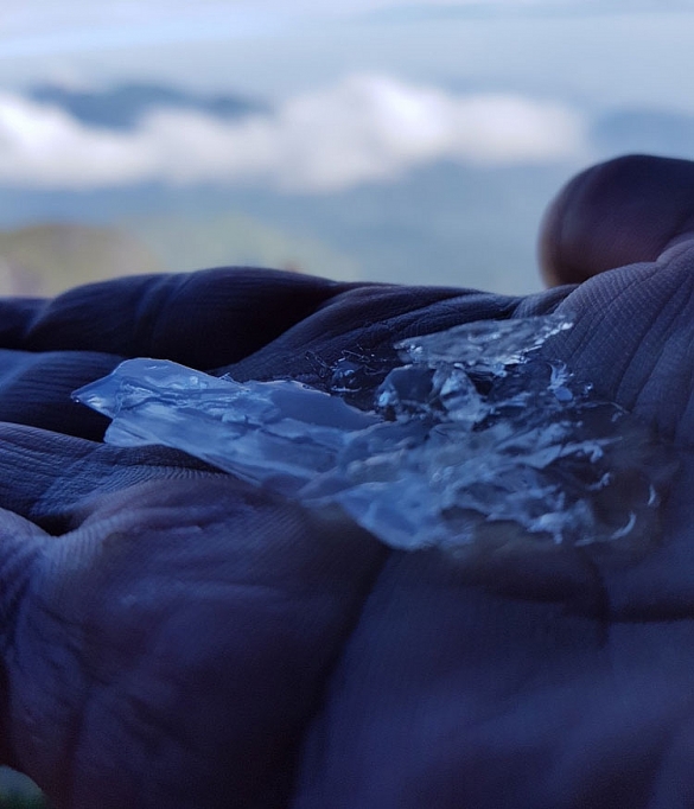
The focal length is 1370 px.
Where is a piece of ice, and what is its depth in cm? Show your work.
Position in the image: (416, 439)
Edge pixels: (75, 396), (673, 467)
Size in pixels = √((673 − 75)² + (467 − 396)²) = 602 px
Real size ≈ 7.0 cm
Distance from the camera = focal length × real size / size in pixels = 1370 × 7.0 / 602 = 15.9 cm
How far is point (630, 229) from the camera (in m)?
0.20
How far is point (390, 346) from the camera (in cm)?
18.5
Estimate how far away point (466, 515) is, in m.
0.15
